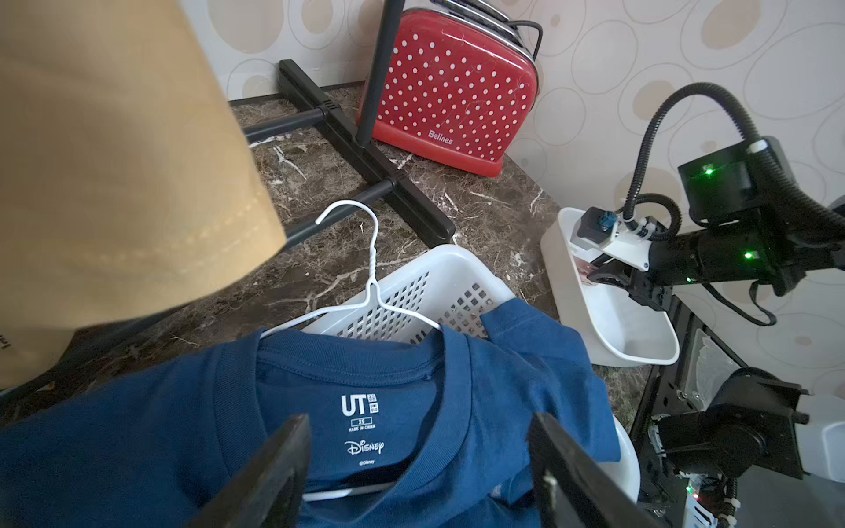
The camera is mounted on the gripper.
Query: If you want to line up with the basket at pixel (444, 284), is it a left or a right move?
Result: right
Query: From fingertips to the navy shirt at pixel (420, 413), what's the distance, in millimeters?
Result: 110 millimeters
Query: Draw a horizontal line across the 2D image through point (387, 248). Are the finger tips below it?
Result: yes
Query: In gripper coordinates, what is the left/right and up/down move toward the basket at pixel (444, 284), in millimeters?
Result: right: 28 millimeters, down: 81 millimeters
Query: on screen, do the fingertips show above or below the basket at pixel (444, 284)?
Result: below
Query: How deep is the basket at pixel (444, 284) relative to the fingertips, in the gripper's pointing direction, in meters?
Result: 0.223 meters
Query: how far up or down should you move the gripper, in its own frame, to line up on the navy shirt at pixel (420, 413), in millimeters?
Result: down: 84 millimeters
